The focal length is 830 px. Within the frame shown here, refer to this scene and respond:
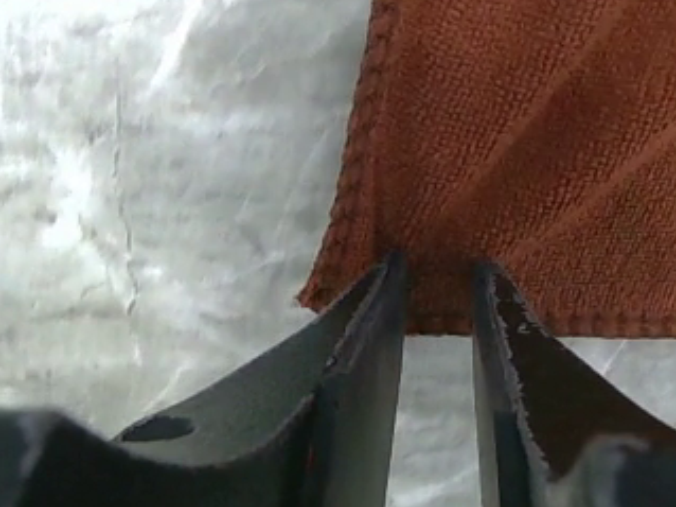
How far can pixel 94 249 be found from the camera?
148 millimetres

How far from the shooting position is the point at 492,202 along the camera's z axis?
0.142 meters

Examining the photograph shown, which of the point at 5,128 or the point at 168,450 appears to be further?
the point at 5,128

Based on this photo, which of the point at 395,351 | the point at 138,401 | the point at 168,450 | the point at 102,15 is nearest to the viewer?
the point at 168,450

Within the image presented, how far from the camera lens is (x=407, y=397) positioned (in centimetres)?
17.2

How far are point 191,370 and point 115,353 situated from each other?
1.4 centimetres

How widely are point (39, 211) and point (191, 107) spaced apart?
0.104ft

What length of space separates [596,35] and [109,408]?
0.114 m

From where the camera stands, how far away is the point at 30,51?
127 millimetres

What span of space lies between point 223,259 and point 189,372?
0.027m

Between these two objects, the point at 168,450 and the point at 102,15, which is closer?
the point at 168,450

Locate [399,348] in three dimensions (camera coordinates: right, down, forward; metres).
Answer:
(0.012, 0.017, 0.154)

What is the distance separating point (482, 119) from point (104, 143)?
0.197 feet

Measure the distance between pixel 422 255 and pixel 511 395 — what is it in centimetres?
6.2

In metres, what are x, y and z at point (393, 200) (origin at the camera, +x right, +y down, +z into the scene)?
(0.010, -0.009, 0.142)

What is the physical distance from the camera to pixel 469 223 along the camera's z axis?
144mm

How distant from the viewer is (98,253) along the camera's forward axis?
0.489ft

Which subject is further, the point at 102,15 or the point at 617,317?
the point at 617,317

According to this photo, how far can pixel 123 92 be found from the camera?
0.431 feet

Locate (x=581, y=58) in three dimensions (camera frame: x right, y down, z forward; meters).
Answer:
(0.039, -0.031, 0.126)

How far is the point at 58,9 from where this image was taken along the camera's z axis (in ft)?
0.406

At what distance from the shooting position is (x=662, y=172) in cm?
13.9

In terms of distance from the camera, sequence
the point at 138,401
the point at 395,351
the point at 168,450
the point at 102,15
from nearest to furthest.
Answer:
the point at 168,450 < the point at 102,15 < the point at 395,351 < the point at 138,401
